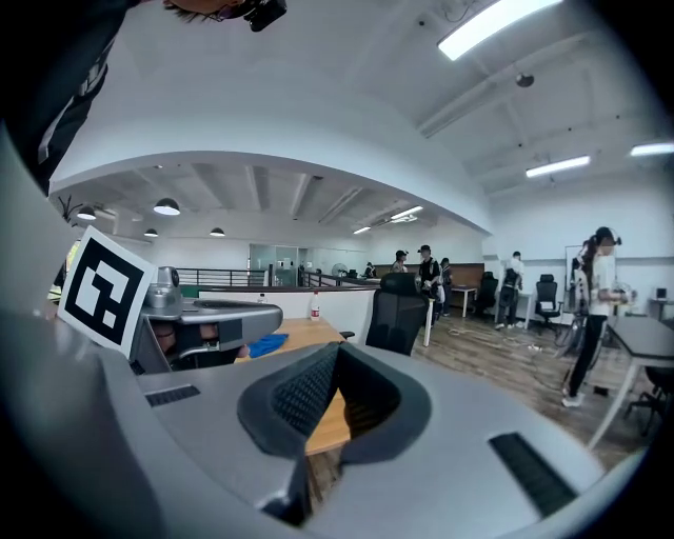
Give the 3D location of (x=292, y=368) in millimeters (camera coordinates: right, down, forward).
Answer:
(-24, 54, 73)

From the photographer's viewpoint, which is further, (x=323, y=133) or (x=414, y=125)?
(x=414, y=125)

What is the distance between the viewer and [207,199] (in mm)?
3963

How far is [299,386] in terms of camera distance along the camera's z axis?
0.225 ft

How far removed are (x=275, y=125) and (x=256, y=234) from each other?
179.54 inches

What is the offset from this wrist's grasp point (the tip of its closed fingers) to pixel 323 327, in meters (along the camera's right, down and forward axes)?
(-0.091, 0.370, 0.926)

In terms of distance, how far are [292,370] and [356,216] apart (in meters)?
5.567

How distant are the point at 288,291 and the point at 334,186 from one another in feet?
12.173

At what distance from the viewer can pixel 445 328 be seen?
2.732m

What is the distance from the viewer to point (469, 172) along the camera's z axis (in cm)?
251.9

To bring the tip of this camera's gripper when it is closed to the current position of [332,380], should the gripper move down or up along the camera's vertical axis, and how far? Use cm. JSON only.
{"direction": "down", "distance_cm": 2.6}

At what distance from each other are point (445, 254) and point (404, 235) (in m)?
1.515

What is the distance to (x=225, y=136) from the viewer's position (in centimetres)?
98.3

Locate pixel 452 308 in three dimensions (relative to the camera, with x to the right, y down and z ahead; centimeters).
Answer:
(313.2, 119.8, 375.8)

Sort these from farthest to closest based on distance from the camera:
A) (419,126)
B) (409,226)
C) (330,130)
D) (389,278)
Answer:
(409,226)
(419,126)
(330,130)
(389,278)

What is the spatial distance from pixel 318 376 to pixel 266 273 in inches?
238.27

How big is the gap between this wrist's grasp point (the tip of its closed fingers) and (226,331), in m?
0.096

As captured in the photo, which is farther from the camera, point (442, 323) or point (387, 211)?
point (387, 211)

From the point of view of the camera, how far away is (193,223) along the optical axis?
4.330 metres

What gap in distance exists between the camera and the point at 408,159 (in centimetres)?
180.5

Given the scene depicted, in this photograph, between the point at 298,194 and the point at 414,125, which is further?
the point at 298,194

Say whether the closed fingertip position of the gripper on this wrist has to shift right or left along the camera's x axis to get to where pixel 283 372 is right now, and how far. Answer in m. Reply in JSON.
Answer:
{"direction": "left", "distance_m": 0.020}

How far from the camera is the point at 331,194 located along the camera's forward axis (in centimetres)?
444.2

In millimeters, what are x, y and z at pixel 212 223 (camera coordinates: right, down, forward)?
(-4365, -1449, 4584)

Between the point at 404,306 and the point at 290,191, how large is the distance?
4.545 metres

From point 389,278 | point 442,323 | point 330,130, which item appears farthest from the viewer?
point 442,323

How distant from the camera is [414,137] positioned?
6.124ft
